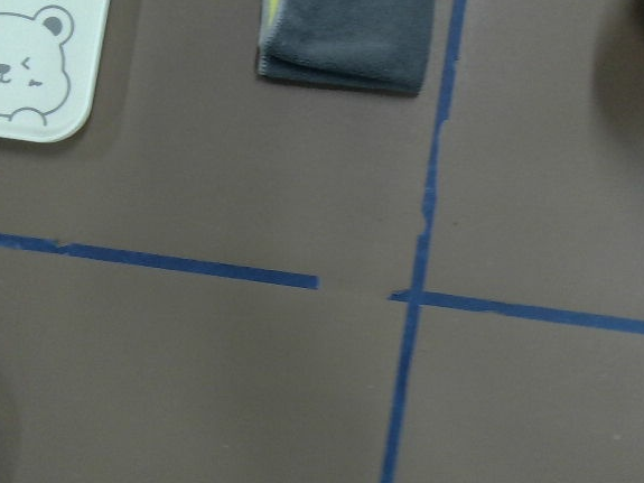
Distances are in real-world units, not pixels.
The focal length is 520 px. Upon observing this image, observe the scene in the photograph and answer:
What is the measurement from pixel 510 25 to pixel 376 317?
0.790ft

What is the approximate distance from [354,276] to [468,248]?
0.285 feet

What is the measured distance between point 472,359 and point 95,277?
0.925 feet

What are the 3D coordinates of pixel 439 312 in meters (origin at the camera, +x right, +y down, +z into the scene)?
(0.086, 0.052, 0.381)

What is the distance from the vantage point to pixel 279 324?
1.248 ft

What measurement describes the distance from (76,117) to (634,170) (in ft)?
1.36

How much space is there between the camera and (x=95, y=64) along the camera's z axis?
381mm

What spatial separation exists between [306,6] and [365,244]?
17.8 centimetres

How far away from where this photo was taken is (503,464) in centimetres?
37.8

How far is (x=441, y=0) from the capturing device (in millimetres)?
384

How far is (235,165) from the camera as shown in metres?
0.38

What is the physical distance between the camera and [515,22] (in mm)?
384

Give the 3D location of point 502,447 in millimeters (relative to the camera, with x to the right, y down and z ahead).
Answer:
(131, 150, 379)

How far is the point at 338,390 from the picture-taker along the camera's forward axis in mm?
380

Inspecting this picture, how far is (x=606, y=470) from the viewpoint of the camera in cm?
37.8

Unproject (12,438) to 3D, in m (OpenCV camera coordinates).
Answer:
(-0.224, 0.143, 0.380)

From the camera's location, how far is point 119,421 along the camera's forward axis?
1.246 ft

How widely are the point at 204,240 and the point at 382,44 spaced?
192mm
